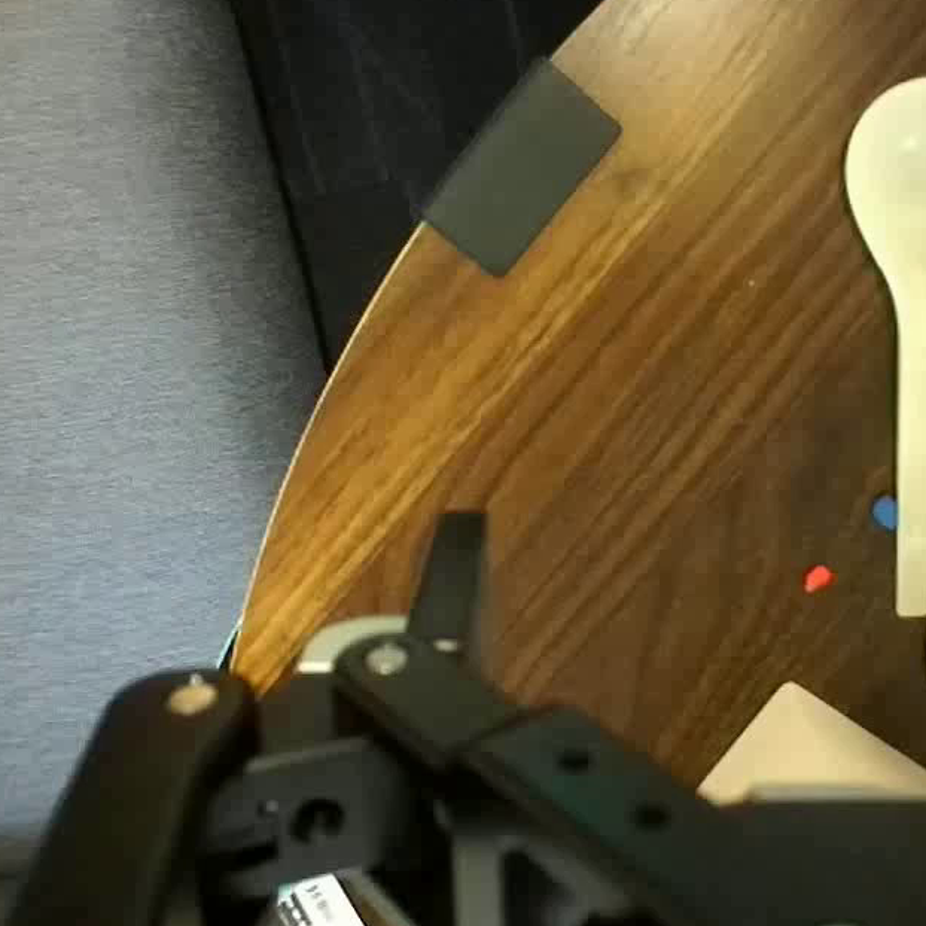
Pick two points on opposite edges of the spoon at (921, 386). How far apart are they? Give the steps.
True size: about 14.7 cm
Opposite edges: (921, 78), (921, 615)
Size in pixels = 615 - 78 = 537 px
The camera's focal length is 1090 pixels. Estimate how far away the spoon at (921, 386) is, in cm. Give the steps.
Depth = focal length * true size / size in pixels = 1090 * 14.7 / 537 = 29.8 cm
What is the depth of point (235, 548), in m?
0.977
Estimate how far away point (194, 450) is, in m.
0.946
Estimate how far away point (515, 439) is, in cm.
29.8
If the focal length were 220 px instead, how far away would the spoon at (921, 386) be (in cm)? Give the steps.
Depth = focal length * true size / size in pixels = 220 * 14.7 / 537 = 6.0 cm
